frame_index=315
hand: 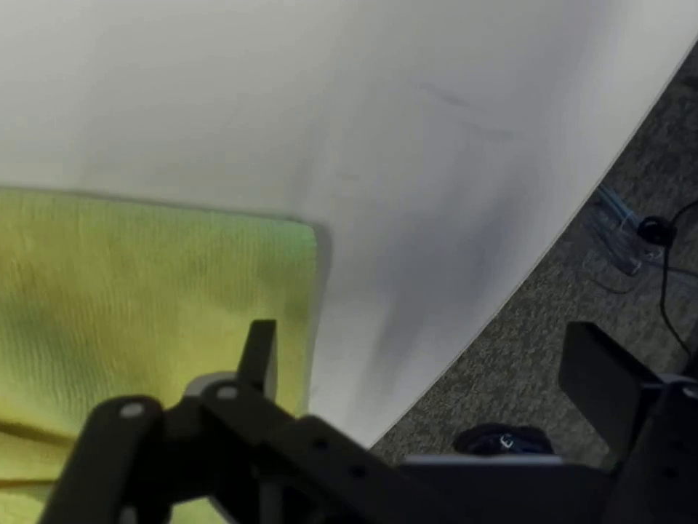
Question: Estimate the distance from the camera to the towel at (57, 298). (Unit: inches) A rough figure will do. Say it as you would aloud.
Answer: Seven inches

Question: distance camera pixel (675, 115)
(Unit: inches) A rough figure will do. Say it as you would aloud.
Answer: Forty-one inches

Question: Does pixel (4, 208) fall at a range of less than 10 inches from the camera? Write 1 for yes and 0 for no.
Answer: 1

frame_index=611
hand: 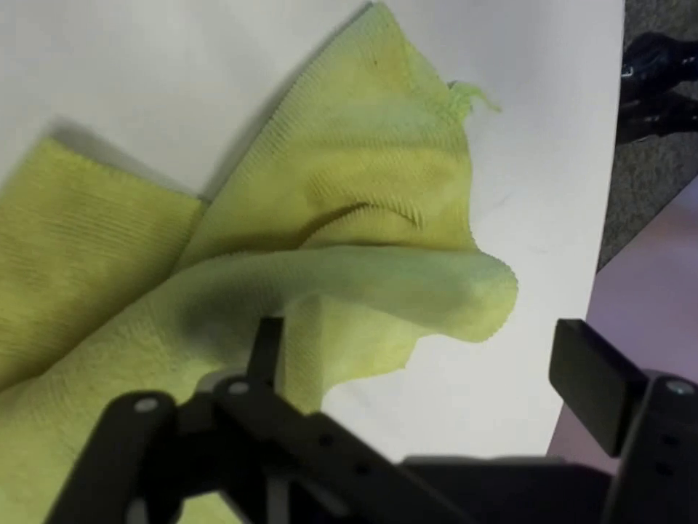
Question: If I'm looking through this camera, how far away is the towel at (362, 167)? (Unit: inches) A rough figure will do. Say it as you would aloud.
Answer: Seven inches

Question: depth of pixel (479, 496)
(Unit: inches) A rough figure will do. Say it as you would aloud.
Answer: Three inches

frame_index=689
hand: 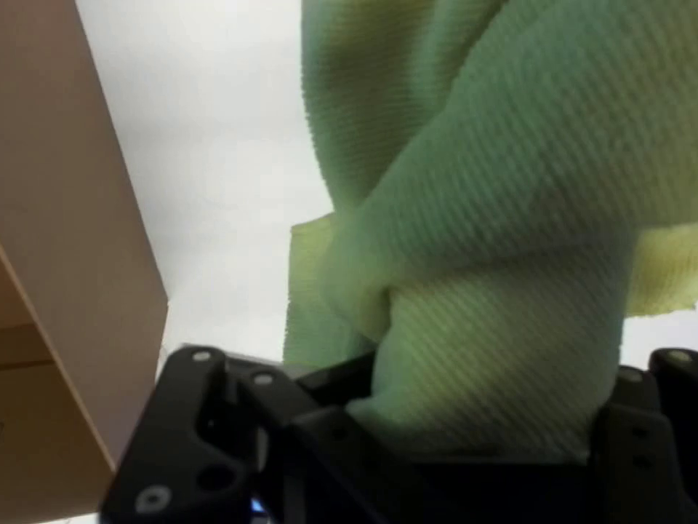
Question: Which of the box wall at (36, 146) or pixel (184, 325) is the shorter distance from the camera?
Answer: The box wall at (36, 146)

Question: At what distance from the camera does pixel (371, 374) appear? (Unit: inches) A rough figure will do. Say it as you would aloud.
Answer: Five inches

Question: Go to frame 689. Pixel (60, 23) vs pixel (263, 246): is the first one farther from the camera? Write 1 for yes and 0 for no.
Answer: 0

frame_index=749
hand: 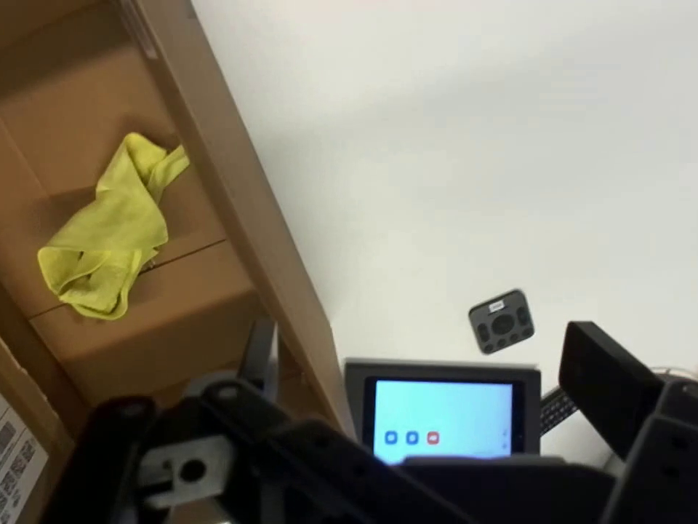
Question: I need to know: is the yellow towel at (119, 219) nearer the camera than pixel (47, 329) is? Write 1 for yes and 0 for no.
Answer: 1

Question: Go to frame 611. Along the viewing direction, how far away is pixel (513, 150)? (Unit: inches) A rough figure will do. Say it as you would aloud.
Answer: Ten inches

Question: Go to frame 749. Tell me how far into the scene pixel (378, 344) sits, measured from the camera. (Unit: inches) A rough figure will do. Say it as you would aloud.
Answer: Thirty-one inches

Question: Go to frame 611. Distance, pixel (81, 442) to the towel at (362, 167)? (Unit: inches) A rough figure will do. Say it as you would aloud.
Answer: Five inches

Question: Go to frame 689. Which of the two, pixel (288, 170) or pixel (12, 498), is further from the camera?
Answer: Pixel (288, 170)

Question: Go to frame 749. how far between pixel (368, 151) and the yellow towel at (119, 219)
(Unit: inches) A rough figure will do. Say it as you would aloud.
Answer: Twelve inches

